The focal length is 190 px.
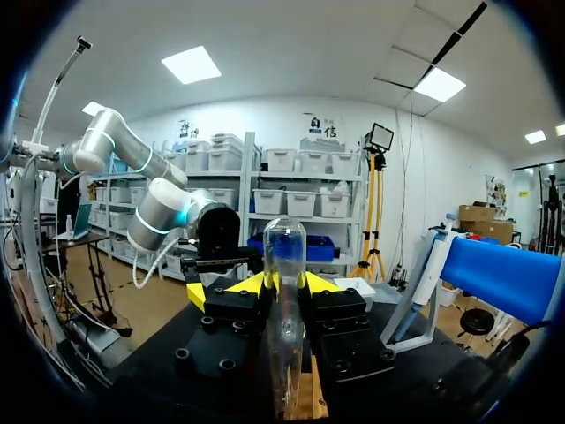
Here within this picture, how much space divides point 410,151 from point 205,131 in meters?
3.060

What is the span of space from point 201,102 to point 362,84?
2421 mm

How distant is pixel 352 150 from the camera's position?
2.277 metres

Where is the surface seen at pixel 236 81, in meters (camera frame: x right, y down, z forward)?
(-0.664, -1.650, 2.004)

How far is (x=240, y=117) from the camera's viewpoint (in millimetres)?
2399

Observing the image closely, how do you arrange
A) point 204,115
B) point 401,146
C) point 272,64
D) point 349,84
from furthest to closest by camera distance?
1. point 204,115
2. point 401,146
3. point 349,84
4. point 272,64

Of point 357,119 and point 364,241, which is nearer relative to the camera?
point 364,241

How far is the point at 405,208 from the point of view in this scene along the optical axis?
7.284 ft

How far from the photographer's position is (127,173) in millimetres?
2032

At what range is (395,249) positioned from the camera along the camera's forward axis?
7.240ft

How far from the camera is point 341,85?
1.971 m

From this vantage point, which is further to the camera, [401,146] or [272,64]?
[401,146]

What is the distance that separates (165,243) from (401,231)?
10.132 ft

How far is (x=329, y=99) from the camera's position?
7.570 feet

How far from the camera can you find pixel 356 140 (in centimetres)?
227.6

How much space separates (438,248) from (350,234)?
2.067 meters

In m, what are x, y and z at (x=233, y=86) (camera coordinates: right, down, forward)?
(-0.726, -1.653, 2.105)
